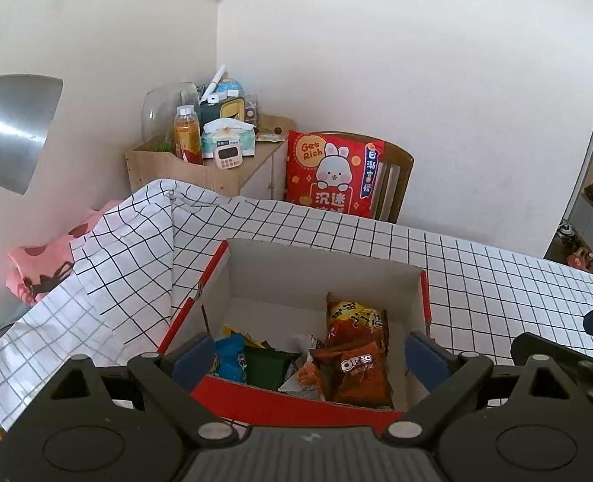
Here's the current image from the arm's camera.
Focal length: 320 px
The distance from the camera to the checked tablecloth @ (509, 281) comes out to 55.6cm.
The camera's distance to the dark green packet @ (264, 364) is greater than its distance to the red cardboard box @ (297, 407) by 9.6cm.
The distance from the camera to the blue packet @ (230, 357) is 33.2cm.
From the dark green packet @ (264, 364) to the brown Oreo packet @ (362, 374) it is 11.0cm.
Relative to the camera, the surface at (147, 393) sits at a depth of 7.2cm.
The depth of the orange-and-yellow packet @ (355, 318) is 39.0cm.
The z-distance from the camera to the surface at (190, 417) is 6.2cm.
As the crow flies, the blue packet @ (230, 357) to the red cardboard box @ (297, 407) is 10.9cm.
